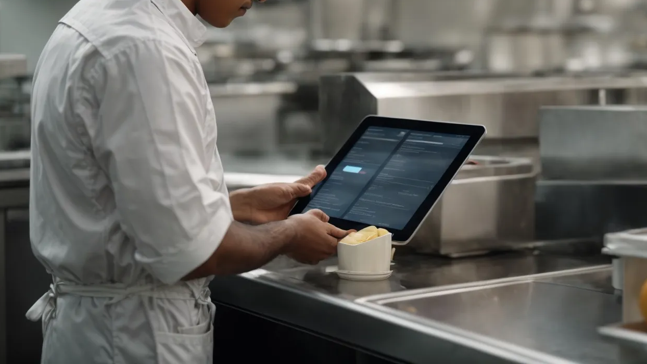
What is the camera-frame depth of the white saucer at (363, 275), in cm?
230.3
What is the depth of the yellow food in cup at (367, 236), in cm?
226.6
